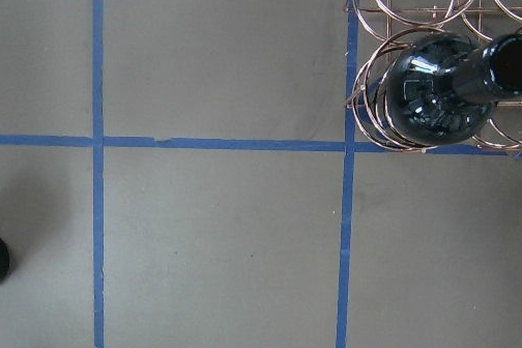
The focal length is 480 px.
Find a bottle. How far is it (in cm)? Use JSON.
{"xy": [444, 84], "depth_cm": 27.4}
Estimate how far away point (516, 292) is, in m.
0.480
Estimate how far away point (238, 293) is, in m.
0.479
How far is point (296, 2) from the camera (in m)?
0.453
